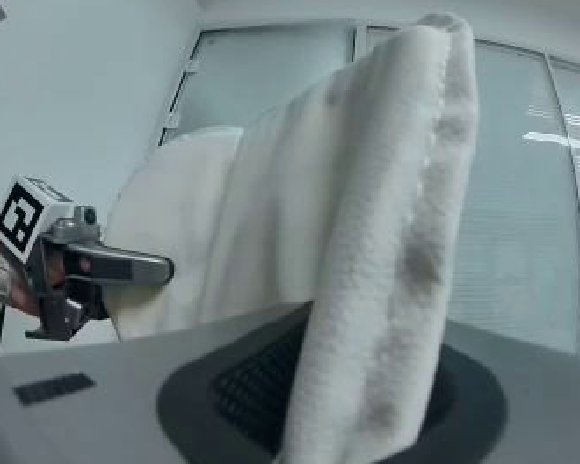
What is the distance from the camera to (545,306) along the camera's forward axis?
0.868 metres

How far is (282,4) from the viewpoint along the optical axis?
1.264m

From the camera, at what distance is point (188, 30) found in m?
1.332

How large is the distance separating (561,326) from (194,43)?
8.182ft

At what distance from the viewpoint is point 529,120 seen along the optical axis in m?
0.930

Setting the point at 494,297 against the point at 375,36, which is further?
the point at 375,36

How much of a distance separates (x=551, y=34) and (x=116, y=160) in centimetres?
262.9

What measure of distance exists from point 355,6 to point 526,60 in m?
1.085

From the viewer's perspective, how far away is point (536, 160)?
916 mm

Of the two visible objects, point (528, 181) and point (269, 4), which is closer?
point (528, 181)

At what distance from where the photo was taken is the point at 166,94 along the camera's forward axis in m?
1.328

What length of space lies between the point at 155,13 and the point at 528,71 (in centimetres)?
211.3

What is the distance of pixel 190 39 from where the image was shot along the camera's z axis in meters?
1.362

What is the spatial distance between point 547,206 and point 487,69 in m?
0.795

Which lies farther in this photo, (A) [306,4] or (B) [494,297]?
(A) [306,4]

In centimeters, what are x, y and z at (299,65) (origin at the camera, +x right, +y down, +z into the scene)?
(2.8, -83.0, 116.9)

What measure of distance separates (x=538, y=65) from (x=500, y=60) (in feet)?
0.904

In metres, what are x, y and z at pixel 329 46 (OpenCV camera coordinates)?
(0.180, -0.944, 1.135)

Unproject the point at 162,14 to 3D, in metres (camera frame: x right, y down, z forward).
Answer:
(-0.755, -1.128, 1.107)

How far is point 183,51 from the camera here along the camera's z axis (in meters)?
1.353

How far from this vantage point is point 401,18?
109.6cm
